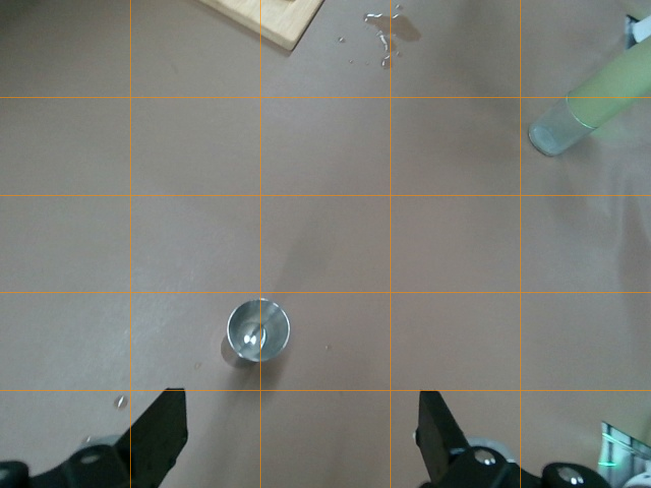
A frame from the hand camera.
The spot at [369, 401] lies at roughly 16.8 inches from the camera.
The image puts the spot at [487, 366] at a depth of 19.2 inches.
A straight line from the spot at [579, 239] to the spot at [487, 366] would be 11.6 inches long.
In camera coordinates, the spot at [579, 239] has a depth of 24.6 inches.
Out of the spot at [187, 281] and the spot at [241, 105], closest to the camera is the spot at [187, 281].
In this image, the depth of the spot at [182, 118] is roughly 18.6 inches.
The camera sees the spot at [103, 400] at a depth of 13.7 inches.
